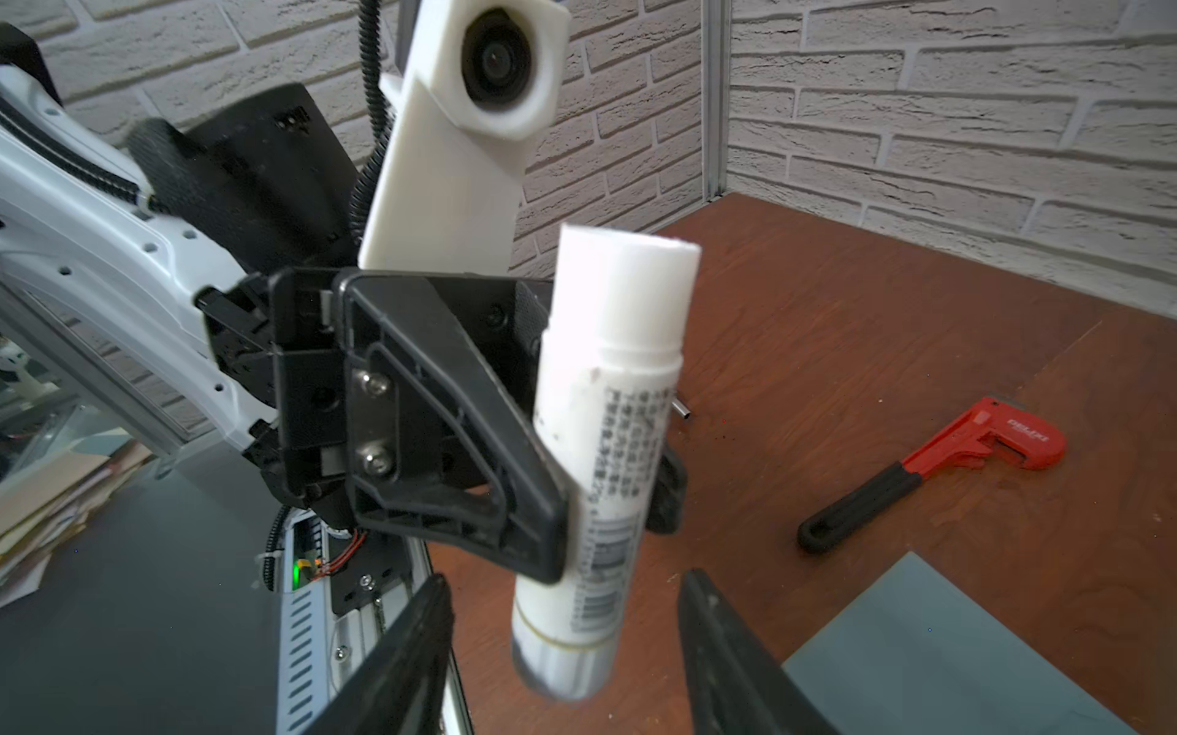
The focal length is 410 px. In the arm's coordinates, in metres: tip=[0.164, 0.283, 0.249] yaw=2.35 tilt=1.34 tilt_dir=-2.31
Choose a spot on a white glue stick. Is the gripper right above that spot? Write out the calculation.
White glue stick: pixel (610, 358)
Going straight down, the gripper lands at: (559, 594)
Gap right in the picture ≈ 0.022 m
Gap up in the picture ≈ 0.009 m
Picture right, in the arm's axes = (cos(yaw), sin(yaw)) = (cos(2.35), sin(2.35)) = (-0.703, 0.711)
Picture up, in the arm's axes = (-sin(yaw), cos(yaw)) = (-0.711, -0.703)
Move = gap right * picture right + gap up * picture up = 0.022 * (-0.703, 0.711) + 0.009 * (-0.711, -0.703) = (-0.022, 0.009) m
Goal = tip + move = (0.164, 0.283) + (-0.022, 0.009) = (0.142, 0.292) m
Distance to move = sqrt((-0.022)^2 + 0.009^2) = 0.024 m
Lined up (within 0.02 m)? 0.024 >= 0.02, so no
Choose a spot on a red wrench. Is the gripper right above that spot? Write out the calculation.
Red wrench: pixel (995, 427)
Going straight down, the gripper lands at: (559, 594)
Gap right in the picture ≈ 0.310 m
Gap up in the picture ≈ 0.179 m
Picture right, in the arm's axes = (cos(yaw), sin(yaw)) = (cos(2.35), sin(2.35)) = (-0.703, 0.711)
Picture up, in the arm's axes = (-sin(yaw), cos(yaw)) = (-0.711, -0.703)
Move = gap right * picture right + gap up * picture up = 0.310 * (-0.703, 0.711) + 0.179 * (-0.711, -0.703) = (-0.345, 0.095) m
Goal = tip + move = (0.164, 0.283) + (-0.345, 0.095) = (-0.181, 0.378) m
Distance to move = sqrt((-0.345)^2 + 0.095^2) = 0.358 m
Lined up (within 0.02 m)? 0.358 >= 0.02, so no
